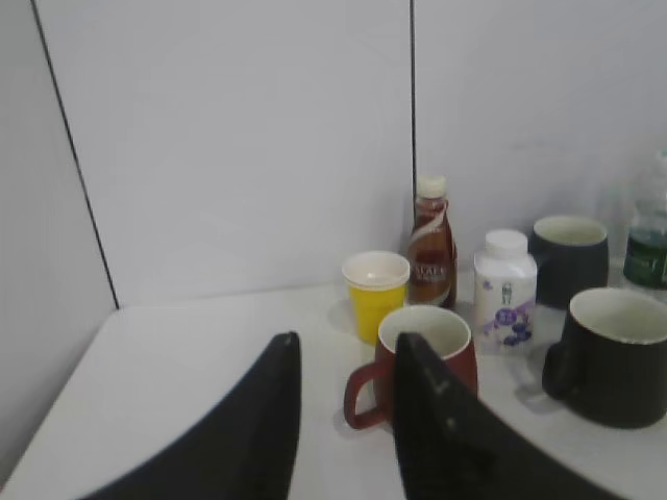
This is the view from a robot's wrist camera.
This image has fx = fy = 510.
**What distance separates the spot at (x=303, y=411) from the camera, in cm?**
47.0

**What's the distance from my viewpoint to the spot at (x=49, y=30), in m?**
0.533

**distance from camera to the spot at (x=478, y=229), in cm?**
67.0

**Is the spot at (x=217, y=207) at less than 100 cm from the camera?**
Yep

